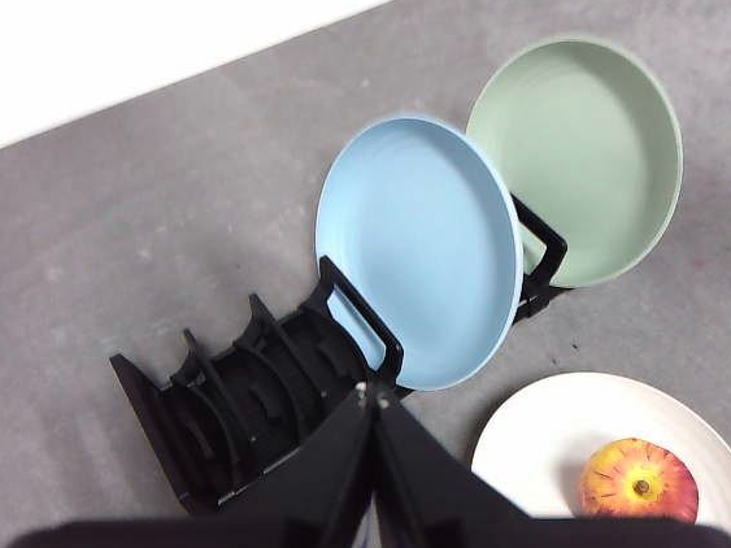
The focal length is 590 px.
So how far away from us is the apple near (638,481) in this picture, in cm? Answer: 37.5
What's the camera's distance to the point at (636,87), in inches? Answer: 17.6
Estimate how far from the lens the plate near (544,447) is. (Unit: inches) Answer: 17.7
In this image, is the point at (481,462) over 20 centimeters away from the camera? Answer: Yes.
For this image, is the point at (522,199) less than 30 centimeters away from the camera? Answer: No.
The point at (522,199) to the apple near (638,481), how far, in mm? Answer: 262
